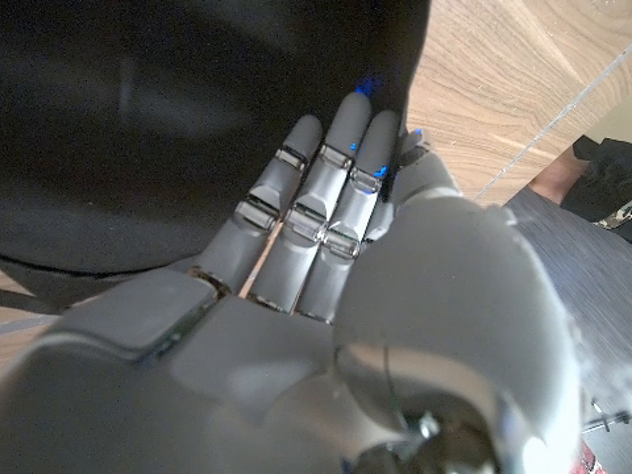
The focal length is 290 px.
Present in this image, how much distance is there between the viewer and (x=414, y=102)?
28.2cm

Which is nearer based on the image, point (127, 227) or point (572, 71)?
point (127, 227)

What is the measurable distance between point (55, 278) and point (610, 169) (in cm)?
133.1

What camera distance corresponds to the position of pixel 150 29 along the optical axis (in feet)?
0.479

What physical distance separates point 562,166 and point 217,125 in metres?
1.225

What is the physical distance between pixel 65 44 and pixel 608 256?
6.980 feet

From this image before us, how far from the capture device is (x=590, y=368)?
4.827 feet

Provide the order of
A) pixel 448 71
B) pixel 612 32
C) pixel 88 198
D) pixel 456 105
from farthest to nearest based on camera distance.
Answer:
pixel 612 32 > pixel 456 105 > pixel 448 71 > pixel 88 198

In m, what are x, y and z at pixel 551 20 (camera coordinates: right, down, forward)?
(0.236, -0.200, 0.282)

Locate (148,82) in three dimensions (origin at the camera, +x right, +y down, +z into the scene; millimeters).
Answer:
(-81, -69, 151)

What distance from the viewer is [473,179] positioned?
503mm

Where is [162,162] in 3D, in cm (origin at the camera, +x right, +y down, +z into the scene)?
(-9.0, -4.1, 18.3)

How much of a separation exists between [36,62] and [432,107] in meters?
0.297

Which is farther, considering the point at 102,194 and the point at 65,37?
the point at 102,194

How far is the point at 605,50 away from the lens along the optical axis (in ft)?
1.244

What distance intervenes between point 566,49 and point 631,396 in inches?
76.08

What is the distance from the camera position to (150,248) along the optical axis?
0.226 metres

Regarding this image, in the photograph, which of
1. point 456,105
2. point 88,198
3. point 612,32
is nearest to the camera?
point 88,198

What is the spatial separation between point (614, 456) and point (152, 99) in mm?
2342

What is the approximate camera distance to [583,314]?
150.1 cm

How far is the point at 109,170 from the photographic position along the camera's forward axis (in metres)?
0.174

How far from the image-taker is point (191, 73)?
0.155 m

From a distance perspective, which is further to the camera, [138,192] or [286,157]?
[138,192]
